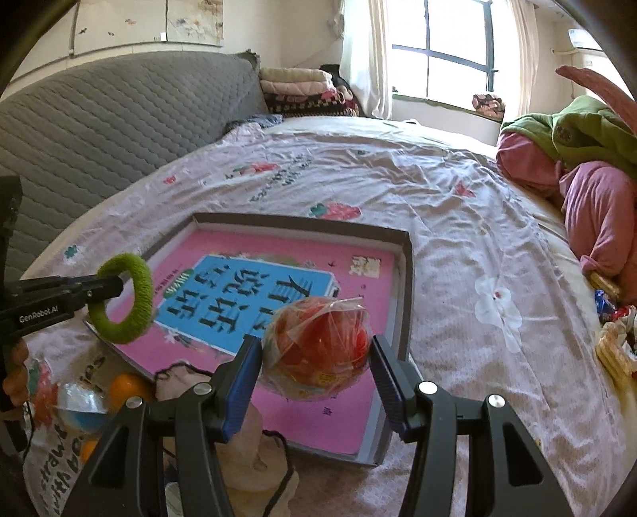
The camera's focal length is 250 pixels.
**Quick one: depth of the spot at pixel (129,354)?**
17.6 centimeters

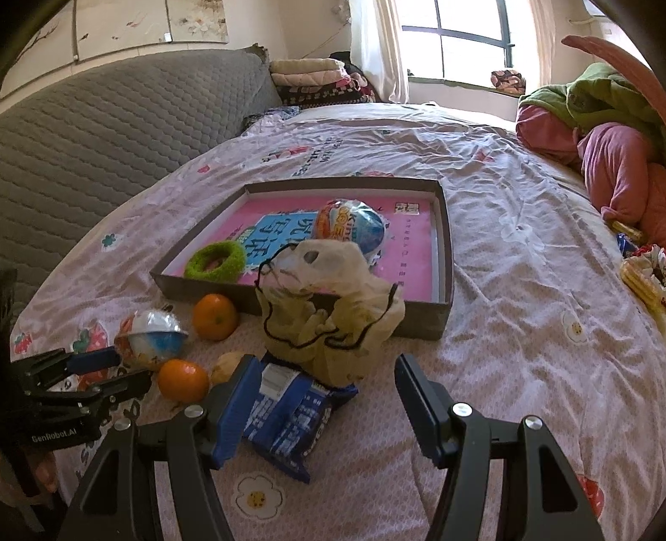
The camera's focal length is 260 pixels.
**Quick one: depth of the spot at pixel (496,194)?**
34.5 centimeters

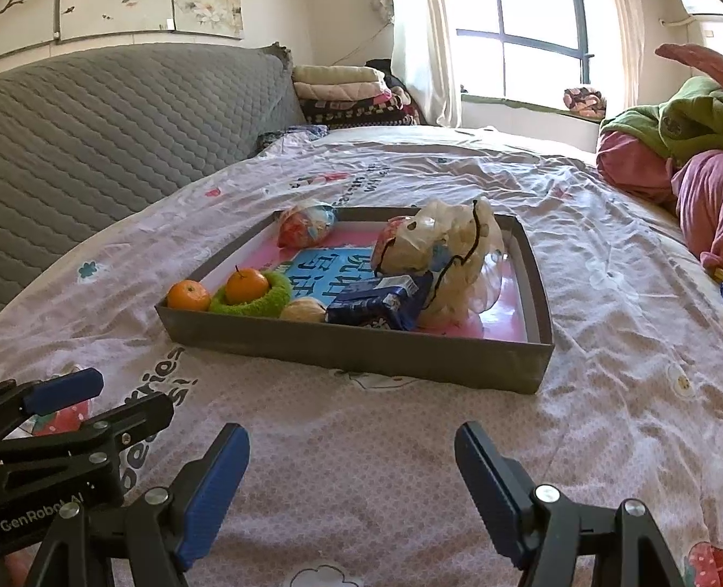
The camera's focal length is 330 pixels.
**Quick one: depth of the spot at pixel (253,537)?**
11.5 centimeters

